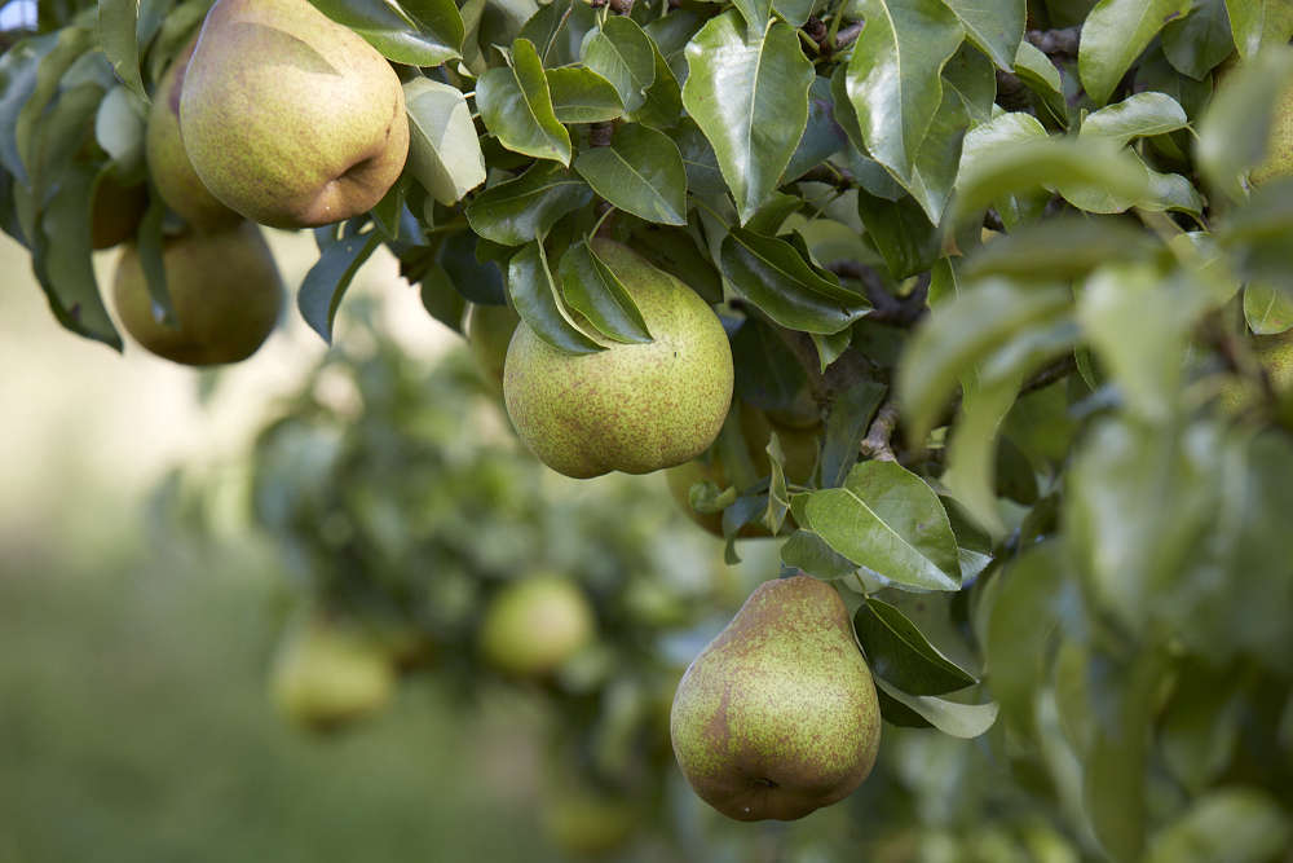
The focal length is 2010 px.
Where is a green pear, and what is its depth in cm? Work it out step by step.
Pixel: (779, 708)
Endpoints: (742, 819), (815, 578)
Apparent span = √((815 − 742)² + (819 − 578)²) = 252 px
True span ≈ 9.4 cm
Depth = focal length × true span / apparent span = 2010 × 9.4 / 252 = 75.0 cm
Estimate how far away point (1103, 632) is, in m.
0.559
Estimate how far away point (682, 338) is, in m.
0.783
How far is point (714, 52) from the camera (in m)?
0.746
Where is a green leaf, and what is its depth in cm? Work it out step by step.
Pixel: (748, 102)
Endpoints: (737, 14), (753, 214)
Apparent span = √((753 − 737)² + (214 − 14)²) = 201 px
True span ≈ 7.3 cm
Depth = focal length × true span / apparent span = 2010 × 7.3 / 201 = 73.0 cm
